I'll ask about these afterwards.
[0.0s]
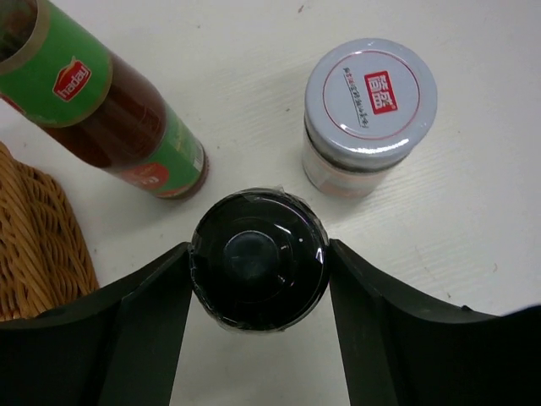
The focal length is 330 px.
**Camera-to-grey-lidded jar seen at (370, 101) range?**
6.0 inches

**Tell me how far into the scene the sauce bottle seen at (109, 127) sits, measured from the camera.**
5.5 inches

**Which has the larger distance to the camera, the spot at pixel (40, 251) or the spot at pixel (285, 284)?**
The spot at pixel (40, 251)

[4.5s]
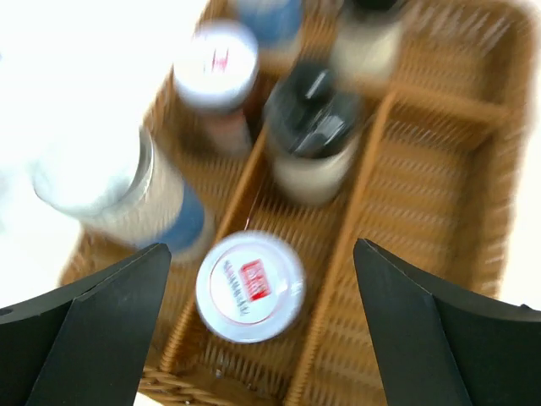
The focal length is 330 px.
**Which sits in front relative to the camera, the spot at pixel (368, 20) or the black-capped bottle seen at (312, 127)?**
The black-capped bottle seen at (312, 127)

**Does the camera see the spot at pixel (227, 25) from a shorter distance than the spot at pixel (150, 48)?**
Yep

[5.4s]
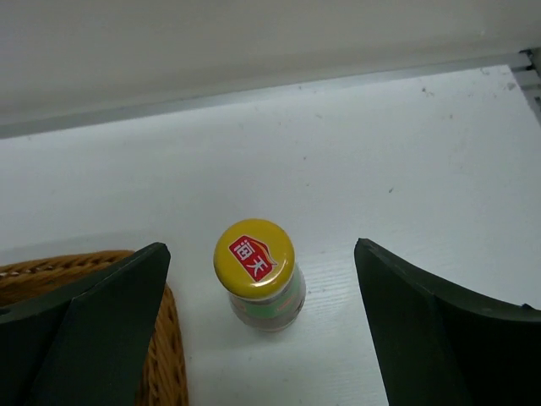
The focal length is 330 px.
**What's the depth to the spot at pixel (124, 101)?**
15.7 inches

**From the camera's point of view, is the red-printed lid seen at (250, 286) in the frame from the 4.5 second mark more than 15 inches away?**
Nope

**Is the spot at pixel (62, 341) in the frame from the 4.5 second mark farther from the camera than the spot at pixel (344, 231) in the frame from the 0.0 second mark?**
Nope

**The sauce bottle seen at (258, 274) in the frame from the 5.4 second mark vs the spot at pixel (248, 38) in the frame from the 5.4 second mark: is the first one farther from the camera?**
Nope

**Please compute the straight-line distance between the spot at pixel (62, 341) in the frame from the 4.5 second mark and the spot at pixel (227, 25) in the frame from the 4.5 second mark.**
13.0 inches

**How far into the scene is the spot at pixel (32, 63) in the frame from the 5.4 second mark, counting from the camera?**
13.2 inches

